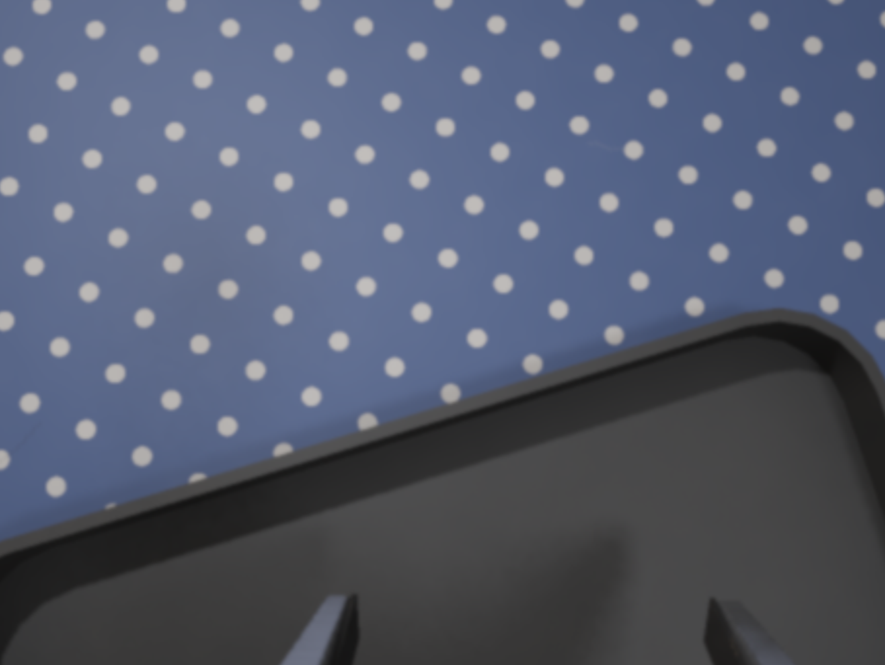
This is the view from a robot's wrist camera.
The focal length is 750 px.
1. In the image from the wrist camera, what shift lines the gripper up on the tray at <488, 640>?
left: 10 millimeters, then down: 32 millimeters
2. how far away is the tray from the camera in this shot
196 millimeters
3. How would the gripper need to translate, in its own coordinates, for its tips to touch pixel <667, 75>?
right: 42 millimeters, then up: 106 millimeters, then forward: 109 millimeters
4. What about pixel <864, 586>, within 60 millimeters of the jaw tips? Write 1 for yes and 0 for no.
0
